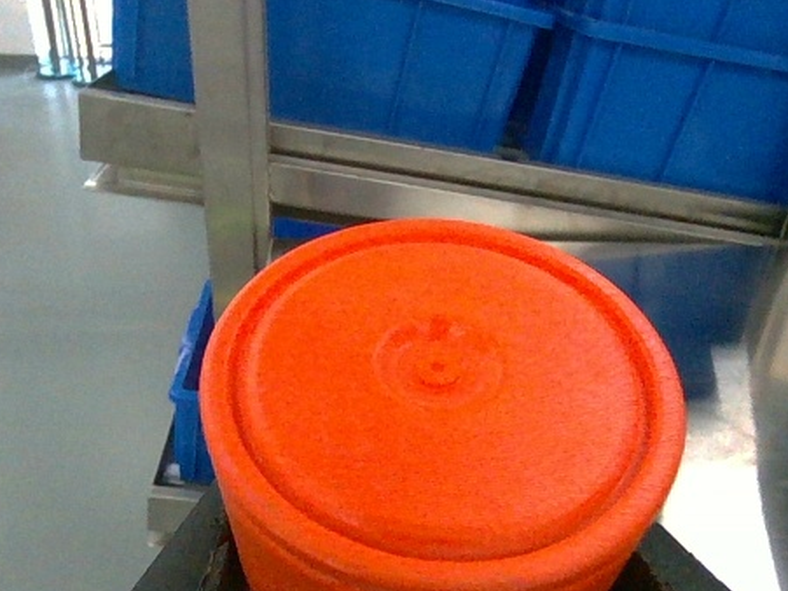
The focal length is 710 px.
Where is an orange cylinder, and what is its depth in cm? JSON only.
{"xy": [442, 408], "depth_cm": 6.8}
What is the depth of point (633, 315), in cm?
7.4
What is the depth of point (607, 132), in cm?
76.9
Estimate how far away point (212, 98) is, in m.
0.65
